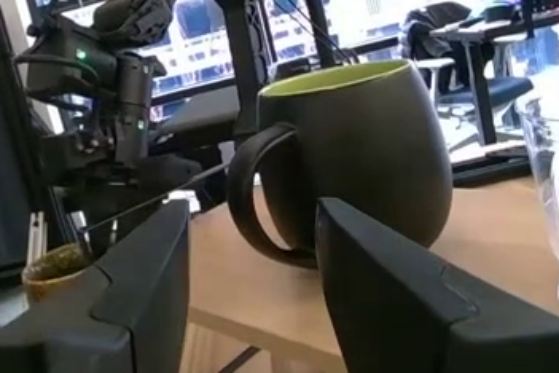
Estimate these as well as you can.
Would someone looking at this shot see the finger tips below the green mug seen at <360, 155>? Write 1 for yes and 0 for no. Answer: 1
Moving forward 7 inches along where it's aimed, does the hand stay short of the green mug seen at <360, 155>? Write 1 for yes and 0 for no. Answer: 0
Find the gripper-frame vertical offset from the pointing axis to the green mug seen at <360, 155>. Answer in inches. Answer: Down by 1.7 inches
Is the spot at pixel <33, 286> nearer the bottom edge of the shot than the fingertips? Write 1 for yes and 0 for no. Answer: 1
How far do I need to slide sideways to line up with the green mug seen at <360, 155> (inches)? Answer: Right by 2.4 inches
